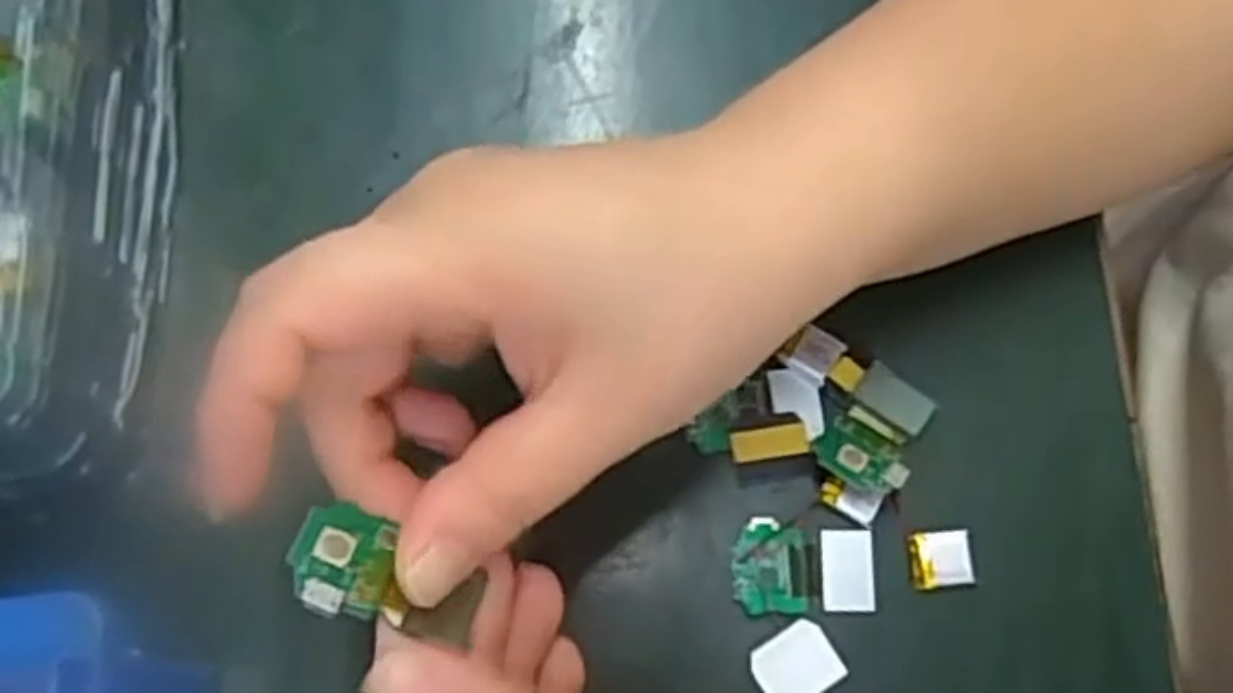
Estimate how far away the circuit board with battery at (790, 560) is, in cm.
31.0
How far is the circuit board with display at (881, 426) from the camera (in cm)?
31.8
